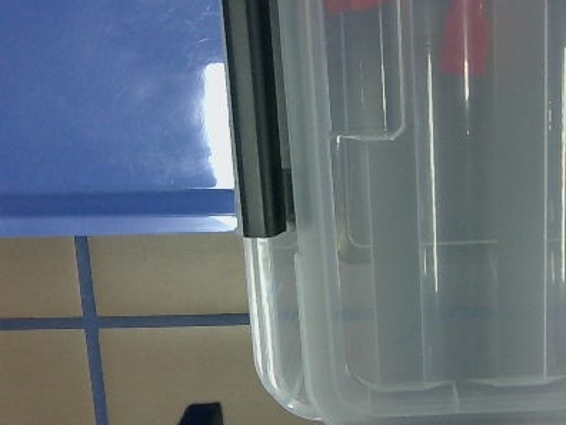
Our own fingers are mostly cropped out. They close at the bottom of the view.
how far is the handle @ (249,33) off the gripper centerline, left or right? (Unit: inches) The sideways correction needed to align the end effector with the handle @ (249,33) is 2.6 inches left.
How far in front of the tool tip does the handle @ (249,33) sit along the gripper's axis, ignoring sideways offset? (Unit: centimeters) Depth-wise, along the approach, the handle @ (249,33) lies in front of the fingers by 13.9 centimeters.
